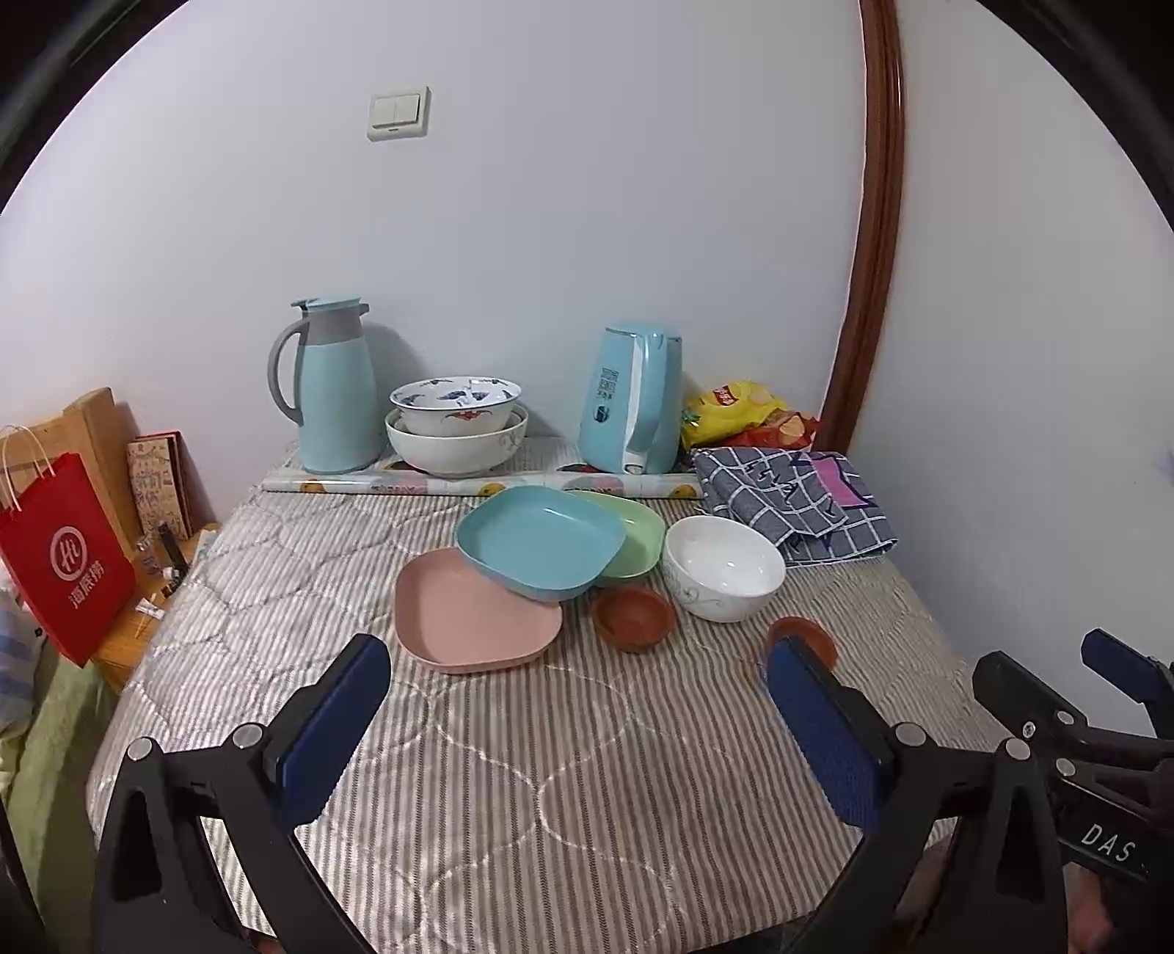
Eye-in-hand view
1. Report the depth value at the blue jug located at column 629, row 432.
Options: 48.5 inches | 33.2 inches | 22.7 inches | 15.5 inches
22.7 inches
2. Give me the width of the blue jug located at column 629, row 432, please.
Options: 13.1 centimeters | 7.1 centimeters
13.1 centimeters
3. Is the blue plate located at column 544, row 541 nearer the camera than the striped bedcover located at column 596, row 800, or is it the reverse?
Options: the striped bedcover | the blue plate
the striped bedcover
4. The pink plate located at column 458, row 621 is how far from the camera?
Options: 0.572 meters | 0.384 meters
0.384 meters
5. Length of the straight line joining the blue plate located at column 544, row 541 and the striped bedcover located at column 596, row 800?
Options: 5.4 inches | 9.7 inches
9.7 inches
